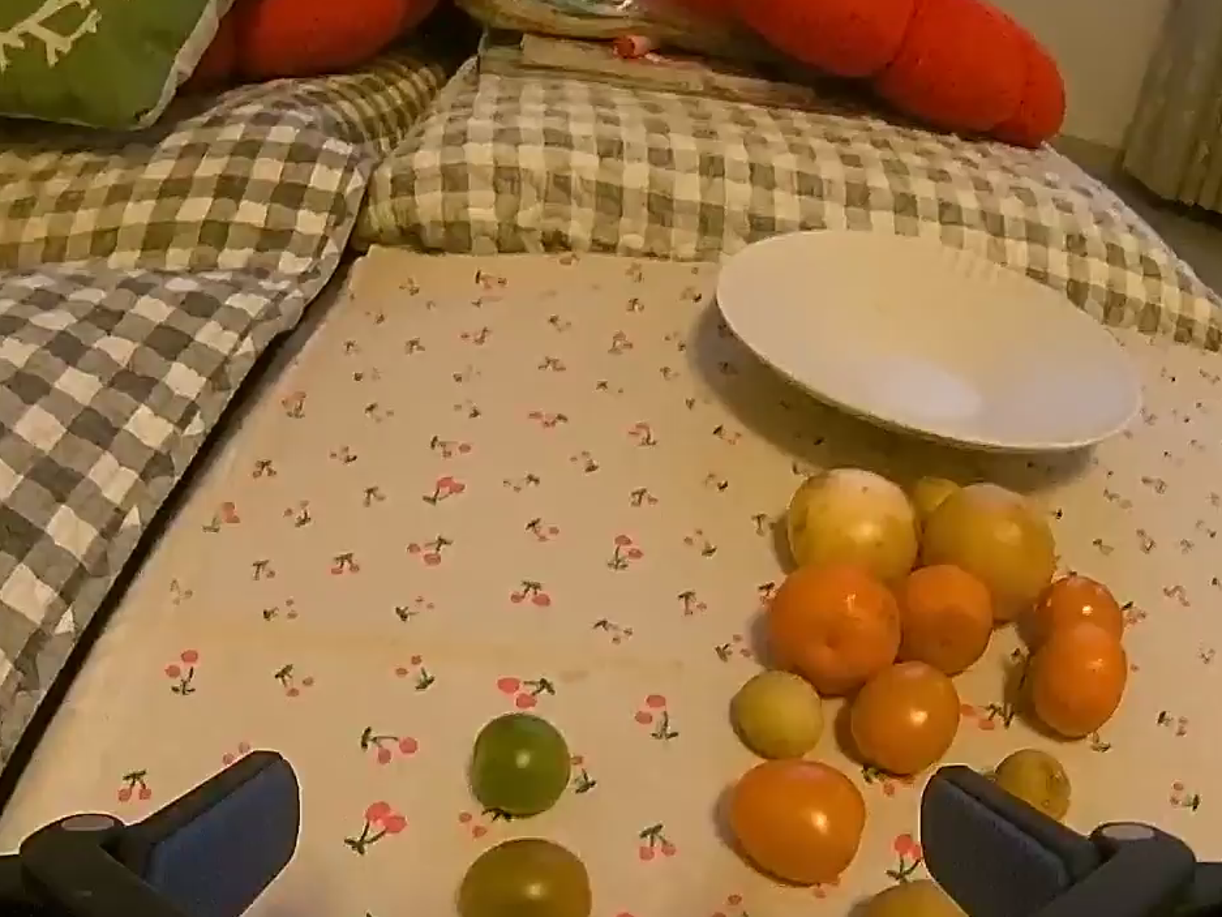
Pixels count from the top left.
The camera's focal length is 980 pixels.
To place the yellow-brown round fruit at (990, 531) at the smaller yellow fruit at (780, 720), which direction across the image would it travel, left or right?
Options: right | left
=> left
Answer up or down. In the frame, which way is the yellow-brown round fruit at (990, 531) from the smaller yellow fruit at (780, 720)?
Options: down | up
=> up
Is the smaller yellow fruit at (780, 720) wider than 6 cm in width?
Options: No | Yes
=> No
